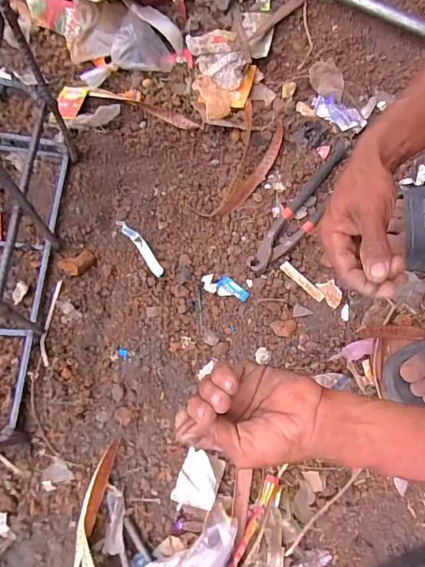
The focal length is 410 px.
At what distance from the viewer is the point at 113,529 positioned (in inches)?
20.10

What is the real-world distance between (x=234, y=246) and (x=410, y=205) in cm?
24.3

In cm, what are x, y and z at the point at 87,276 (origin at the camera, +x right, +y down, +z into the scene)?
(-15.4, -0.9, 59.2)

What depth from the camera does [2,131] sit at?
642 mm

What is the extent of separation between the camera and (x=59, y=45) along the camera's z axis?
2.243 ft

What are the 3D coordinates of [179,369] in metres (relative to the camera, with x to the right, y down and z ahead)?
(-0.032, 0.111, 0.542)

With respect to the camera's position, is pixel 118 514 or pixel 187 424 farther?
pixel 118 514

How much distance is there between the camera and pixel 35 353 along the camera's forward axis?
58.0 cm

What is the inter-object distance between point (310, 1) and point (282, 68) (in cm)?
12.9

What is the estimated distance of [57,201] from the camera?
626mm

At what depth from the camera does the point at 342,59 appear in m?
0.60

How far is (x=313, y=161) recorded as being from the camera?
57.2 cm

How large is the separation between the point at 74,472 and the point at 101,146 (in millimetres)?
432

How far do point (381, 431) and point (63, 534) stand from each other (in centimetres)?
41.8

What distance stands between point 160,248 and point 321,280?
22.5cm

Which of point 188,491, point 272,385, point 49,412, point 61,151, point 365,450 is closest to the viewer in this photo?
point 365,450

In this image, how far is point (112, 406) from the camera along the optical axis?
0.54m

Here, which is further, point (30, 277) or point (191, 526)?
point (30, 277)

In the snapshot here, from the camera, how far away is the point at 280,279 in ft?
1.78

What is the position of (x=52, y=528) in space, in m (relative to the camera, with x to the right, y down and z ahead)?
(-0.176, 0.288, 0.532)

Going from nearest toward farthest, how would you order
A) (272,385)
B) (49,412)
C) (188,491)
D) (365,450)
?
(365,450), (272,385), (188,491), (49,412)

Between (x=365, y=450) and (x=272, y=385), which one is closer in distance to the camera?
(x=365, y=450)

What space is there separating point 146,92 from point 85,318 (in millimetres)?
338
